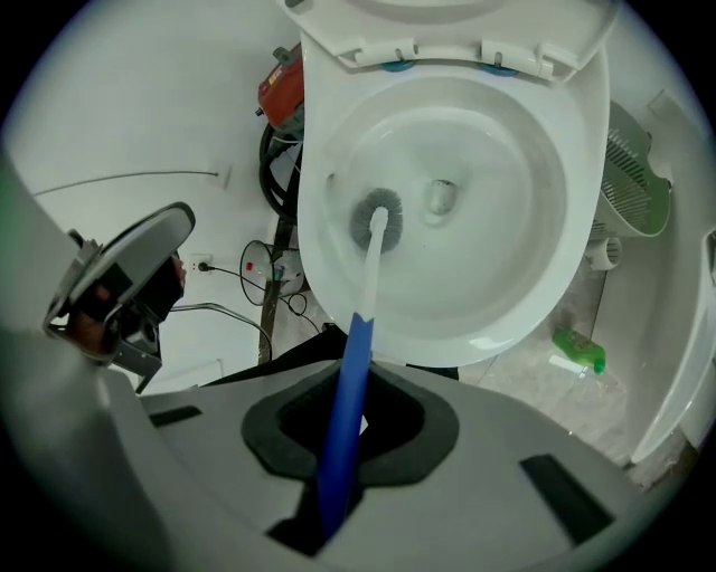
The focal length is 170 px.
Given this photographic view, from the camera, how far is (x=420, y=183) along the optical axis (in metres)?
0.346

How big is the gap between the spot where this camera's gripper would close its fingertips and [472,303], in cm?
19.4

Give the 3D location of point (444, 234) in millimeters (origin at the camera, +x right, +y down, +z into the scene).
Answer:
(173, -94, 307)

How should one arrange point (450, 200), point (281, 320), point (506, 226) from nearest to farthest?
point (506, 226), point (450, 200), point (281, 320)

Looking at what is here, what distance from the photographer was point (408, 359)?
18.9 centimetres

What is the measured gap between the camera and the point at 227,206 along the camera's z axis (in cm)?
52.3

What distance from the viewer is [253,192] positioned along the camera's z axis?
58.4 cm

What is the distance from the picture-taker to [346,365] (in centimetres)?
9.5

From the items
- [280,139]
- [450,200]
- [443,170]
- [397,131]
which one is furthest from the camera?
[280,139]

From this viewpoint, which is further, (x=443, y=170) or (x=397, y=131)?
(x=443, y=170)

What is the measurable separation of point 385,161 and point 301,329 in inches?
32.64

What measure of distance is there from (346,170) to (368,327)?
0.280m

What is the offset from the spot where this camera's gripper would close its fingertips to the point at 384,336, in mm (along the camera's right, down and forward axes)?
(41, 17, 99)

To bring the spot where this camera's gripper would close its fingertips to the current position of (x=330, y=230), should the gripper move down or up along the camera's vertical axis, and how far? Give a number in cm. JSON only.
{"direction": "up", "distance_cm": 13.9}

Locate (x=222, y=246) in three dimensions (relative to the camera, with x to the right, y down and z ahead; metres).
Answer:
(-0.540, -0.140, 0.565)

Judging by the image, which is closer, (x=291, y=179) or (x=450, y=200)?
(x=450, y=200)

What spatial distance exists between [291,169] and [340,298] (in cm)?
73.9

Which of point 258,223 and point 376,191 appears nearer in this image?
point 376,191

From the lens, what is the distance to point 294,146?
61.1 cm

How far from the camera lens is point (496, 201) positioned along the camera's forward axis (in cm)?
21.4

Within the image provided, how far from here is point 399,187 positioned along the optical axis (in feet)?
1.048

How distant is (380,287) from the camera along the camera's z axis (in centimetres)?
27.7

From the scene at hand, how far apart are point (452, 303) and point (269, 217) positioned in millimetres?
777

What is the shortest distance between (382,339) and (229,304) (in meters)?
0.783

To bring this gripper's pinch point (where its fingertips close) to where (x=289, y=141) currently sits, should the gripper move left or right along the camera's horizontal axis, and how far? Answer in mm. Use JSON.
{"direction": "left", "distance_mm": 216}

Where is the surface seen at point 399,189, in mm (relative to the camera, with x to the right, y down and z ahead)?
(88, -191, 320)

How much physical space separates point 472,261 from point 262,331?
3.226 ft
